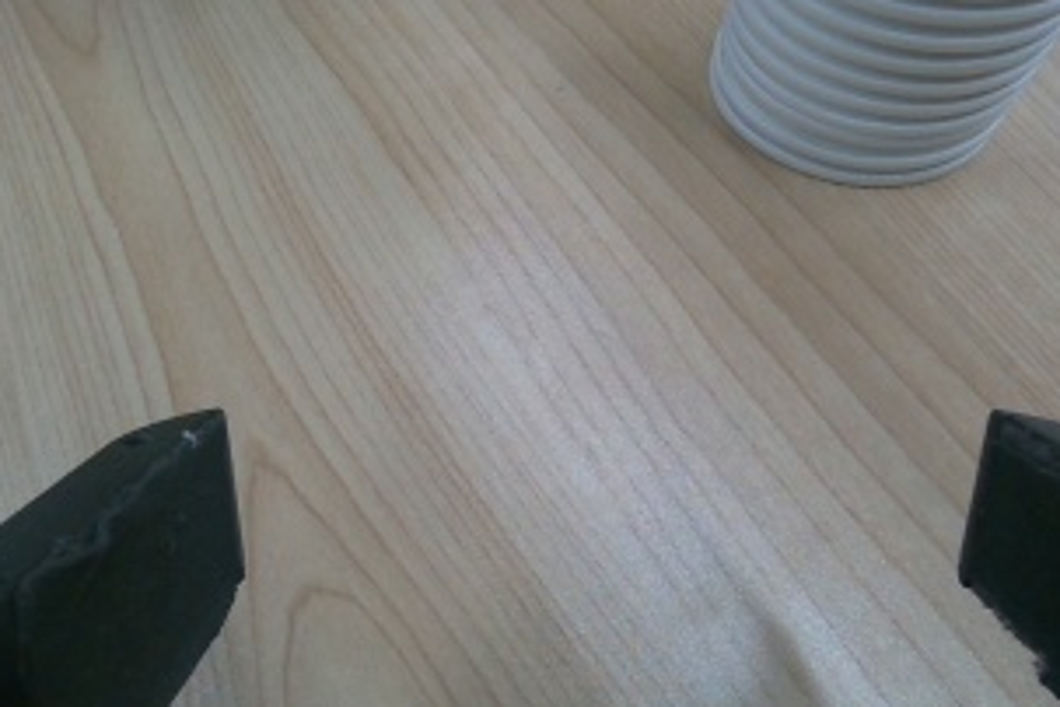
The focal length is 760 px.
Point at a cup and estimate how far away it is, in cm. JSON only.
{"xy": [872, 64], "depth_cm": 15.3}
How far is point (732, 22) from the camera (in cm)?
18.1
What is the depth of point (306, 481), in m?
0.146
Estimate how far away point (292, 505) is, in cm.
14.3
